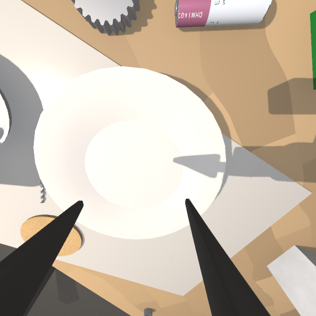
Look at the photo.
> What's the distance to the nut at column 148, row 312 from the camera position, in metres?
0.309 m
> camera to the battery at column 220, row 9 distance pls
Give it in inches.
3.9 in
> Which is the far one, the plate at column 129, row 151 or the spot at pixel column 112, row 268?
the spot at pixel column 112, row 268
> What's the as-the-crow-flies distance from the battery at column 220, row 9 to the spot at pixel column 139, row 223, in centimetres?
24.3 cm
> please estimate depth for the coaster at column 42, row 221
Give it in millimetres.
197 mm
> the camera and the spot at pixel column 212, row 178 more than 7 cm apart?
yes
